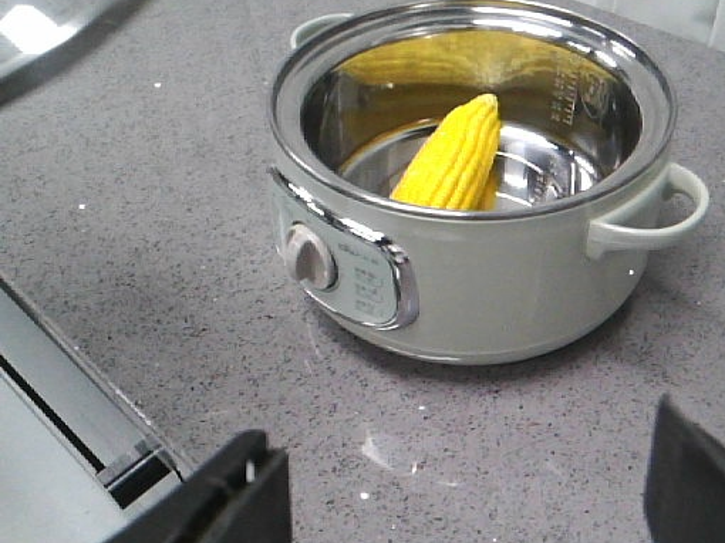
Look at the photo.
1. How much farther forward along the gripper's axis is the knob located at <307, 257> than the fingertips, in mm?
263 mm
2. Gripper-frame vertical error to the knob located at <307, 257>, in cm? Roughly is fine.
down 5 cm
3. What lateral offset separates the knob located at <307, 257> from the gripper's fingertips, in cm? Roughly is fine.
left 8 cm
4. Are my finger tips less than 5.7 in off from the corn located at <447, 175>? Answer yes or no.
no
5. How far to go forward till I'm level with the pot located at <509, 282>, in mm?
243 mm
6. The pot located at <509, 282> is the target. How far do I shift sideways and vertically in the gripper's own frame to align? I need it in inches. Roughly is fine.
right 1 in / down 2 in
